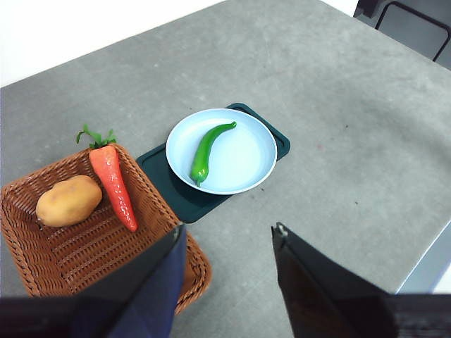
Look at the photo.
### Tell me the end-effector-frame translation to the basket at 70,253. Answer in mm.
231 millimeters to the left, 204 millimeters down, 275 millimeters forward

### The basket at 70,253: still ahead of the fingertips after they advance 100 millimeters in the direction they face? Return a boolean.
true

